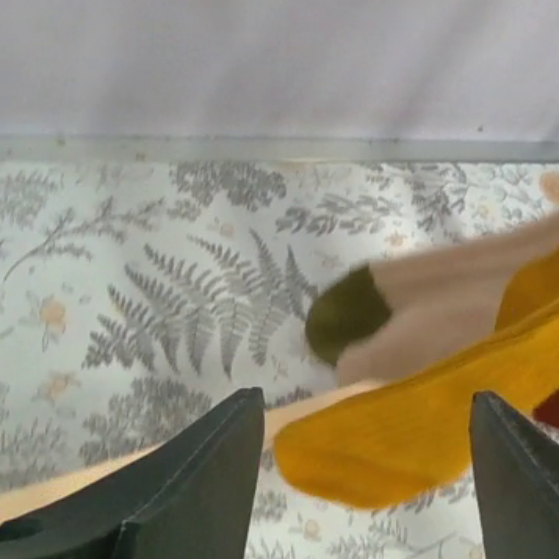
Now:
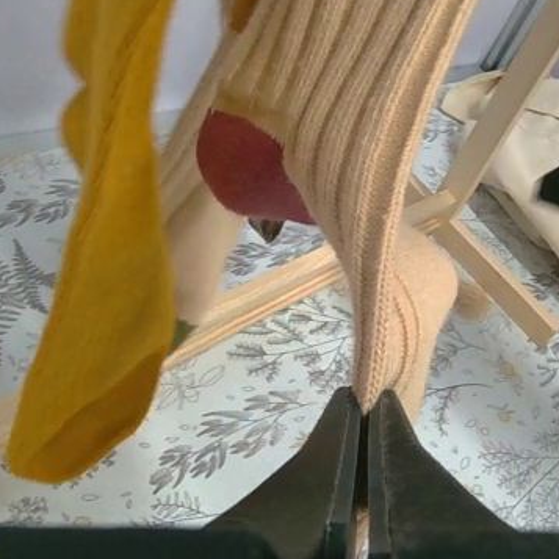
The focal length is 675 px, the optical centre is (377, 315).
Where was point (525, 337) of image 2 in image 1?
out of view
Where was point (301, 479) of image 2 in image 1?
on the gripper
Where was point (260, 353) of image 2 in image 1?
hidden
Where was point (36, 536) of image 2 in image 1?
on the gripper
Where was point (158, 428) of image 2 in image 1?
hidden
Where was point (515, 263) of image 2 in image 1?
out of view
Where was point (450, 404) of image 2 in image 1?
out of view
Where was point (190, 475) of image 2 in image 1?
[402, 506]
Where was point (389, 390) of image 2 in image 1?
moved
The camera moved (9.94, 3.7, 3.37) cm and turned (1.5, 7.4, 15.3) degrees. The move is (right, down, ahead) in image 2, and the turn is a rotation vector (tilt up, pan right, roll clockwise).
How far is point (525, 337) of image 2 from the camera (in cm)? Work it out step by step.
In image 1: out of view, so can't triangulate
Estimated depth ≈ 53.7 cm
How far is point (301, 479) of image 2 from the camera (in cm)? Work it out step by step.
In image 1: it moves with the camera, so can't triangulate
Estimated depth ≈ 9.1 cm
